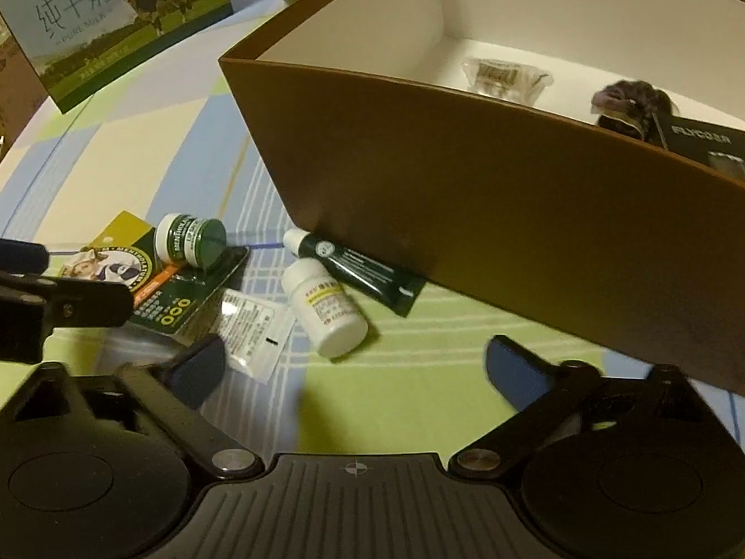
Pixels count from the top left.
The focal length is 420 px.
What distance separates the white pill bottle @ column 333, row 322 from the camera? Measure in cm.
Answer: 18.4 centimeters
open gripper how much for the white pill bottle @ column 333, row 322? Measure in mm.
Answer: 26 millimeters
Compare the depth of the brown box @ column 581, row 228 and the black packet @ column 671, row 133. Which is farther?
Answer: The black packet
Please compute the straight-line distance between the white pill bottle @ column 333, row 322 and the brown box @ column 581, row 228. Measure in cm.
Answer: 11.1 centimeters
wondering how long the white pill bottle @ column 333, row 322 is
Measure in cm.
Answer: 5.1 centimeters
